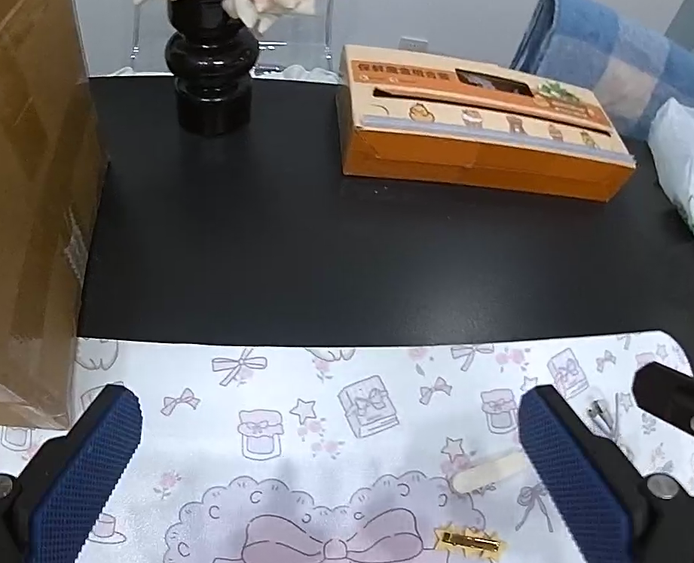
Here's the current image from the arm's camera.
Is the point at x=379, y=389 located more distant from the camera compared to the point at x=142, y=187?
No.
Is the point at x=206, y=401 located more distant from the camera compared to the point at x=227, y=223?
No.
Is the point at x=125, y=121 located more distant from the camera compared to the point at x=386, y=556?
Yes.
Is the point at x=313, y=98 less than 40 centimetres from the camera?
No.
